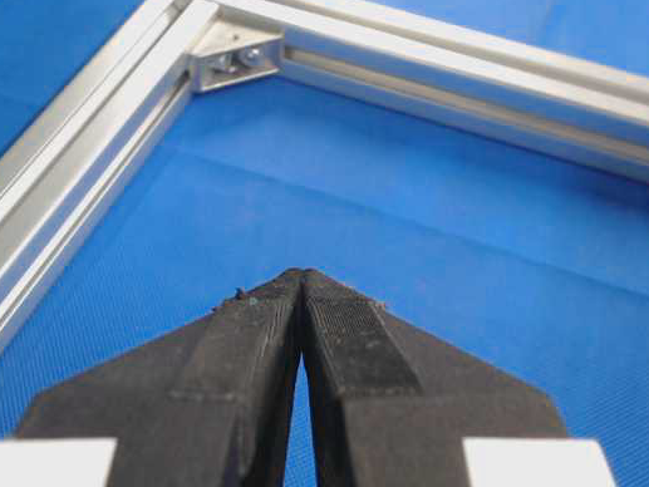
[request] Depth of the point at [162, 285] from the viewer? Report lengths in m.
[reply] Around 0.273 m.
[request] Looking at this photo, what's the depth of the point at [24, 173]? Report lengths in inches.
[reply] The depth is 10.7 in.
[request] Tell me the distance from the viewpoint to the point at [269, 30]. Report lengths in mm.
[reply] The camera is 345 mm from the point at [269, 30].
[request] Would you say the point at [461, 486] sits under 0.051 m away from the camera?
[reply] No.
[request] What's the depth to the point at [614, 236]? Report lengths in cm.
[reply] 30.6 cm.
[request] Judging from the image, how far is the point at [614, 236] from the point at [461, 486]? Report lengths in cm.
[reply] Roughly 26.2 cm in a straight line.
